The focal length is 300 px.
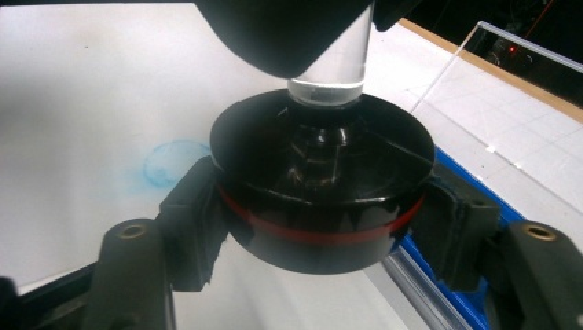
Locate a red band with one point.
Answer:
(321, 237)

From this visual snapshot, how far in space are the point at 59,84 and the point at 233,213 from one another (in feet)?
0.791

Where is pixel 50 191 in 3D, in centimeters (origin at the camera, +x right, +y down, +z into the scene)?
(-13.3, 1.5, 16.4)

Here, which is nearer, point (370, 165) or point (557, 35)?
point (370, 165)

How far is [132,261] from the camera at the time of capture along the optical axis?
58 mm

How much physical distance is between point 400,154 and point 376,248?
0.025m

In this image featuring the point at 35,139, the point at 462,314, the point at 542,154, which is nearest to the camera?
the point at 462,314

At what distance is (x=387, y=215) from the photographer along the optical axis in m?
0.070

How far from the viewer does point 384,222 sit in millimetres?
71

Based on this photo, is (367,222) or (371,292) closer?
(367,222)

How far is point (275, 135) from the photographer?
0.079 meters

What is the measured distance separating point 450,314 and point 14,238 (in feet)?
0.682

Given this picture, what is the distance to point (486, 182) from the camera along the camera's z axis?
22.3cm

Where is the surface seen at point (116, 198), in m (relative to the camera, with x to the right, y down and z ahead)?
(-0.098, 0.019, 0.167)

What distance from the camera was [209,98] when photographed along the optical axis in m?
0.250

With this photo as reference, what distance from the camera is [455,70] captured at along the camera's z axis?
371 millimetres

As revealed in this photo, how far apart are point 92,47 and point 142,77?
75mm

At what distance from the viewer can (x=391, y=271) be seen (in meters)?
0.157
